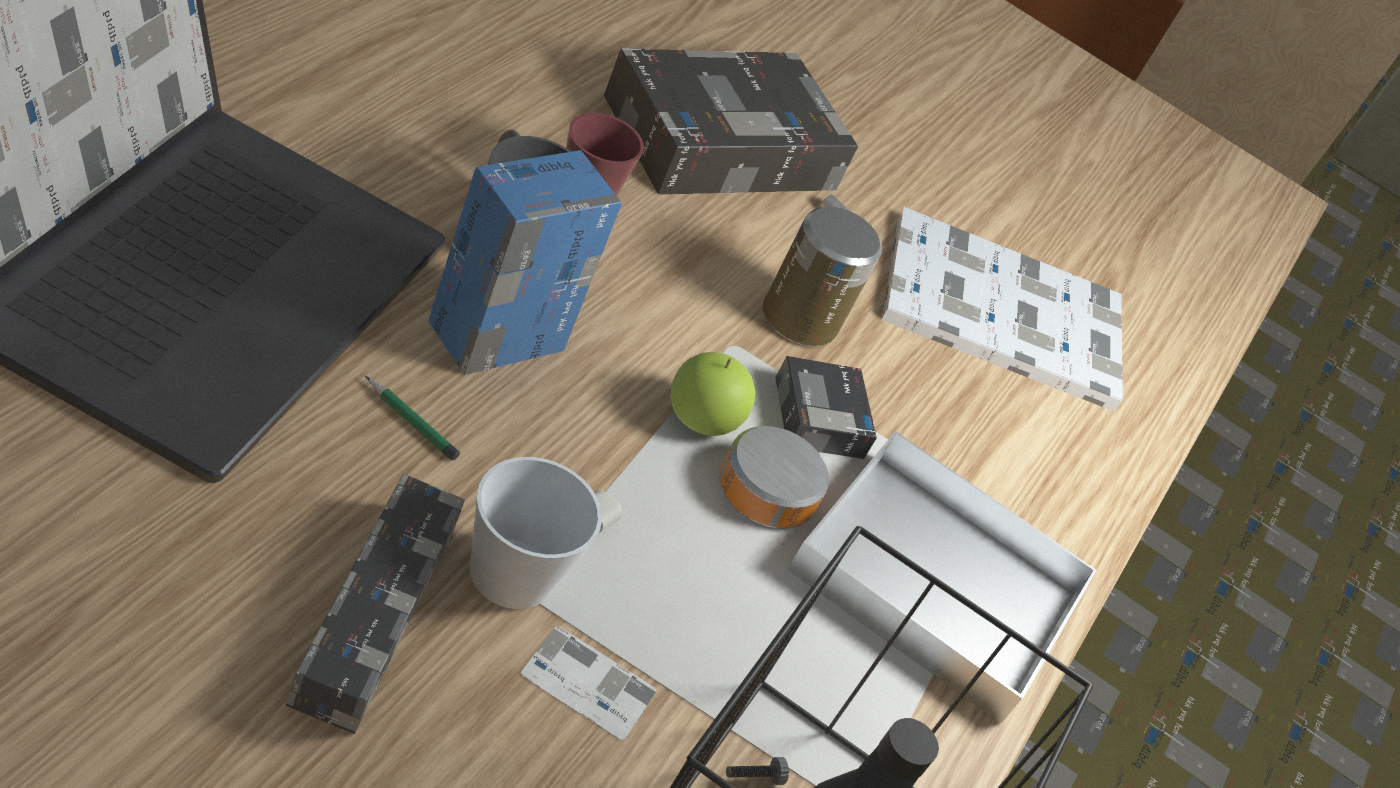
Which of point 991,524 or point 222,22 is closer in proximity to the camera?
point 991,524

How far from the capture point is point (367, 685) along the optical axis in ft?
3.51

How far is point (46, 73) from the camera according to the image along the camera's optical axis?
1.23m

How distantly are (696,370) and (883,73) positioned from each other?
66.1cm

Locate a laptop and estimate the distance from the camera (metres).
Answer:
(172, 235), 1.320 metres

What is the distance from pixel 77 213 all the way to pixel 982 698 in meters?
0.79

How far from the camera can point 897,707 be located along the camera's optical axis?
1252mm

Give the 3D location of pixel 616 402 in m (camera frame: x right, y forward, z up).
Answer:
(-0.069, 1.376, -0.007)

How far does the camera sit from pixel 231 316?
1.28 m

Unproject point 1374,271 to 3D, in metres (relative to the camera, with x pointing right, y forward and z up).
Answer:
(1.424, 3.520, 0.259)

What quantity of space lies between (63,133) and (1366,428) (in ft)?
8.35

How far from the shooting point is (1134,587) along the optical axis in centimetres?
260.3

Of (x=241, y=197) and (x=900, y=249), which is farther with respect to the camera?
(x=900, y=249)

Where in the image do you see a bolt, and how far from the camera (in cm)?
(771, 770), 116.0 cm

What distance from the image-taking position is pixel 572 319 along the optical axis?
136.7cm

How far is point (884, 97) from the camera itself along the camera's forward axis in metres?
1.84

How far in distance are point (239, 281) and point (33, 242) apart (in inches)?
6.01

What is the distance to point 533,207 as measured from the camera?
1243 mm

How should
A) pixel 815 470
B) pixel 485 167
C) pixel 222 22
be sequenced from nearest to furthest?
1. pixel 485 167
2. pixel 815 470
3. pixel 222 22
